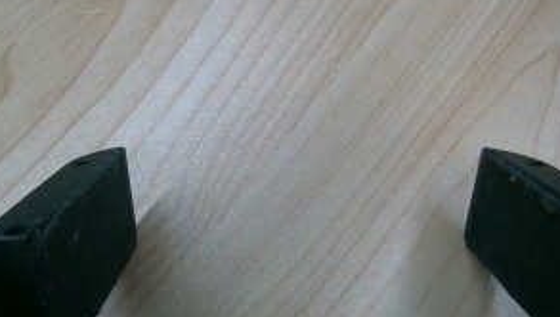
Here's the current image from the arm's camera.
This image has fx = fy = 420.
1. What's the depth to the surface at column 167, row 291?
Approximately 3.7 in.
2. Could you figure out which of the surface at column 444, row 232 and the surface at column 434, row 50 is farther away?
The surface at column 434, row 50.
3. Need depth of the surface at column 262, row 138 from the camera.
Approximately 4.4 in.
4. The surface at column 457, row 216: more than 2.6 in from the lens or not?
Yes.
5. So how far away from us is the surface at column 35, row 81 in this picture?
Approximately 4.7 in.
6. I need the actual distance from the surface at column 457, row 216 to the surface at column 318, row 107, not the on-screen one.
Approximately 1.8 in.
